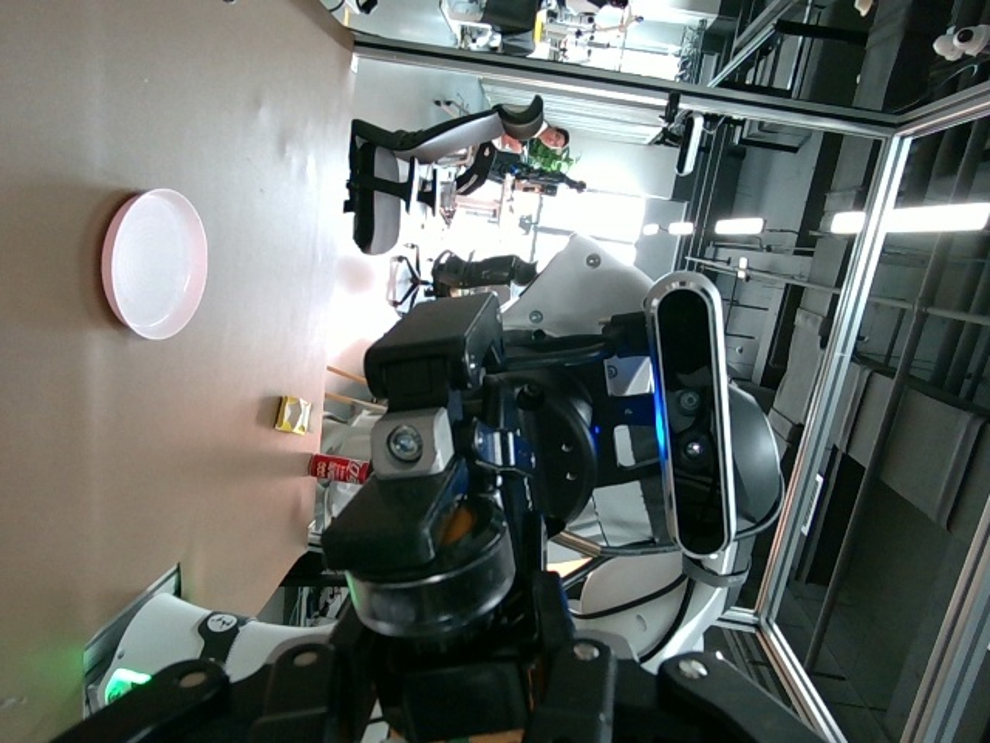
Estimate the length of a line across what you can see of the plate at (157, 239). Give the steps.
True span ≈ 18.3 cm
Opposite edges: (154, 189), (154, 338)
Span in pixels = 338 − 189 = 149 px
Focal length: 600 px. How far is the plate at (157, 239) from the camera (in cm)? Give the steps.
Distance = focal length × true span / span in pixels = 600 × 18.3 / 149 = 73.7 cm
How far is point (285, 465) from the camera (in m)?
1.333
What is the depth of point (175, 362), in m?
0.846
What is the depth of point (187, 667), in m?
0.111
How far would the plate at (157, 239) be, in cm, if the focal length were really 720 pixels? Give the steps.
Distance = focal length × true span / span in pixels = 720 × 18.3 / 149 = 88.4 cm
